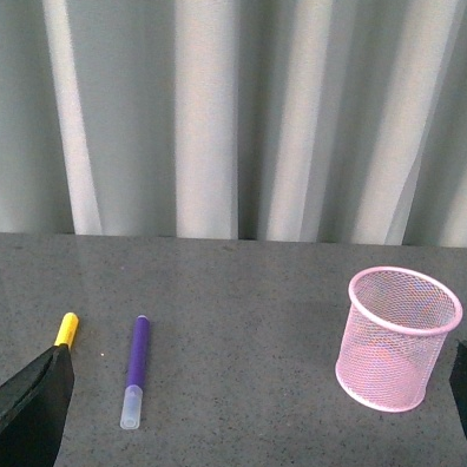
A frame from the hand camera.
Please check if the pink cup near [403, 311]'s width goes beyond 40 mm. Yes.
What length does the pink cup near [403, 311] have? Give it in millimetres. I make the pink cup near [403, 311] about 125 mm.
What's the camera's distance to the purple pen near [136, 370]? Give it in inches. The purple pen near [136, 370] sits about 17.0 in away.
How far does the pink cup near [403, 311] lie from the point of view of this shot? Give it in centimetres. Around 42.7 cm.
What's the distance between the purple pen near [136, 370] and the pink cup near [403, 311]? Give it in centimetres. I get 25.0 cm.
